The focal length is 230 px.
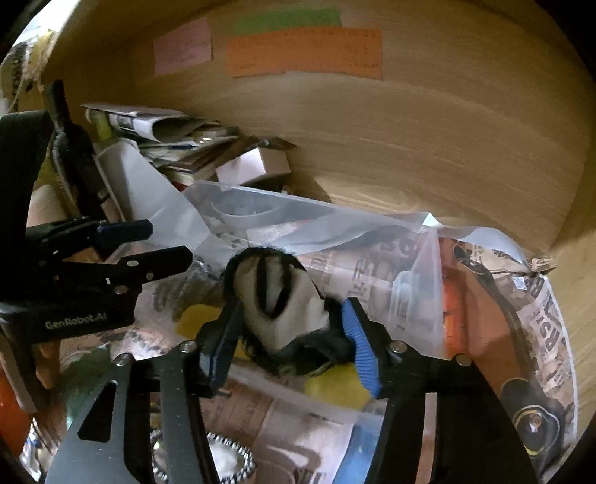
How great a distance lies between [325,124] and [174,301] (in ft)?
0.847

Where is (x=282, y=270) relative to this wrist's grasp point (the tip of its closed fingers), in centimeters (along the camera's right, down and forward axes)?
(-0.8, -1.8, 4.5)

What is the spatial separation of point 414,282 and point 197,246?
0.812 feet

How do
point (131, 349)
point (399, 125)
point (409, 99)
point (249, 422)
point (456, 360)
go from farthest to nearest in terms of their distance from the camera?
point (399, 125)
point (409, 99)
point (131, 349)
point (249, 422)
point (456, 360)

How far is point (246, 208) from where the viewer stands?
25.9 centimetres

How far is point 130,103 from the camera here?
1.075 ft

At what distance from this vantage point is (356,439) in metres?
0.118

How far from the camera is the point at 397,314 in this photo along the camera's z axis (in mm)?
196

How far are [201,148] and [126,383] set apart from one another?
0.836 ft

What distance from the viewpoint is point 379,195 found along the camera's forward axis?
0.285m

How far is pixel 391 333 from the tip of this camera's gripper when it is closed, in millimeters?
113

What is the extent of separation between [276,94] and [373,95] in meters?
0.123

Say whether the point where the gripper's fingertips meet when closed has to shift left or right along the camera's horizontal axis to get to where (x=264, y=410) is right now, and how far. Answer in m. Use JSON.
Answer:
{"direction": "left", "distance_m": 0.021}

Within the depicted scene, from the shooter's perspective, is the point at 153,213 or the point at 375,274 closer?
the point at 375,274

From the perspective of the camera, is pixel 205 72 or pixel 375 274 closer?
pixel 375 274

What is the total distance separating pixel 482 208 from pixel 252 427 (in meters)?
0.343

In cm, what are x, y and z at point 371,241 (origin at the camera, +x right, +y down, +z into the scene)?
(7.8, -0.6, 21.6)

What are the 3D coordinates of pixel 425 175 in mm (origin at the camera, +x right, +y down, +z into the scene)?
(163, -87, 239)

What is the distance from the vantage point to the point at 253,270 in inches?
6.59

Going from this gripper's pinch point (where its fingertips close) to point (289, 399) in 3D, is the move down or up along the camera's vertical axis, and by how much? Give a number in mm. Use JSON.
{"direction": "down", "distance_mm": 35}

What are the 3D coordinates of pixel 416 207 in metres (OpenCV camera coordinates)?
(0.165, -0.051, 0.271)

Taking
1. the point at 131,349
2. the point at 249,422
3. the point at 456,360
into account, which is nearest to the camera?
the point at 456,360

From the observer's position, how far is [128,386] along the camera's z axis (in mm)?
49

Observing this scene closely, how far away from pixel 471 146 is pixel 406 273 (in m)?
0.171

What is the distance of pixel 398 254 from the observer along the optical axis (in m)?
0.211

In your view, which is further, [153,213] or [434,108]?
[153,213]

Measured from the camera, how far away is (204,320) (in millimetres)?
166
